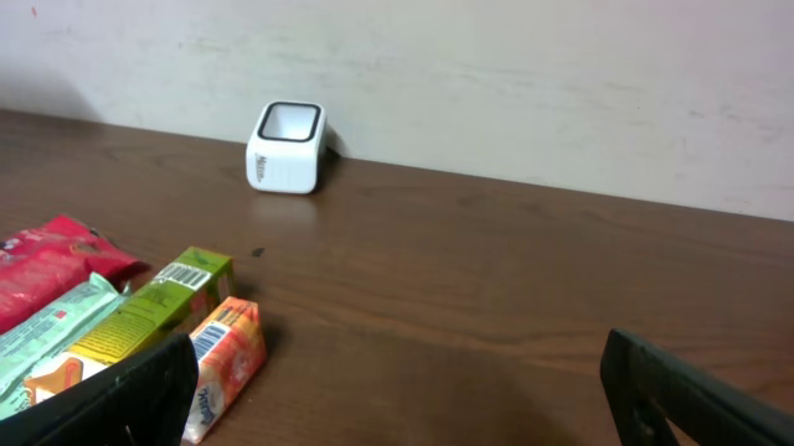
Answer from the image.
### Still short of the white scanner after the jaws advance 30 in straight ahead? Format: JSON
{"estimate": false}

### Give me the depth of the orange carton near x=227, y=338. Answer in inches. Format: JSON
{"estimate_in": 9.4}

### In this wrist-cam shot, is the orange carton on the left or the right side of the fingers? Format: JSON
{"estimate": "left"}

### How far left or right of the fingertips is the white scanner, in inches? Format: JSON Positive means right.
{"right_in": -5.2}

